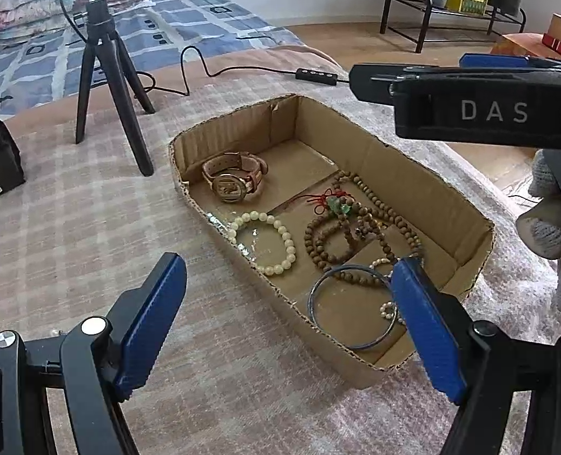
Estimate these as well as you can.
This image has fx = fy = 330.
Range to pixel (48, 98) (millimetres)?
The camera sees pixel (48, 98) at a depth of 473 mm.
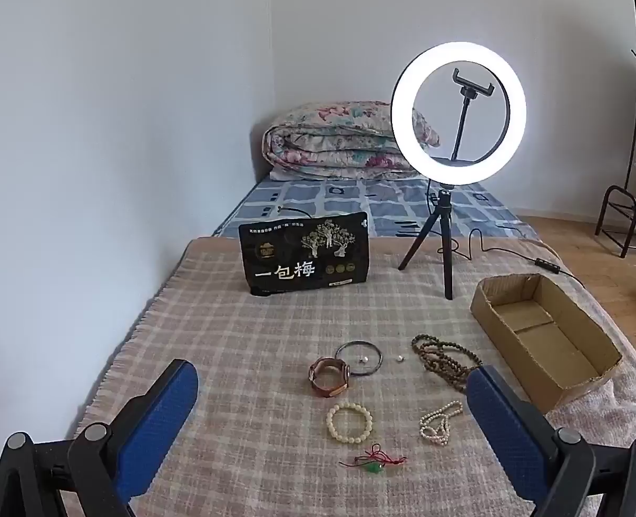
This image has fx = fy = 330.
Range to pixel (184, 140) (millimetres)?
The camera sees pixel (184, 140) at a depth of 732 mm.
